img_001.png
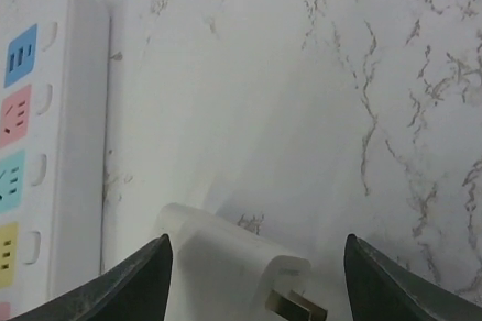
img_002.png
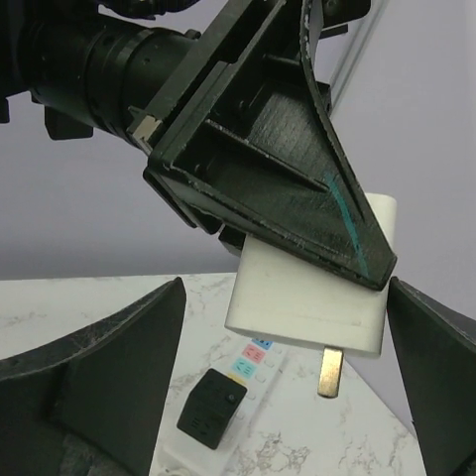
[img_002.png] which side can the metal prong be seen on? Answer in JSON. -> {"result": "right"}
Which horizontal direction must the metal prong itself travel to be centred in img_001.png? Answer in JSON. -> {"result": "left"}
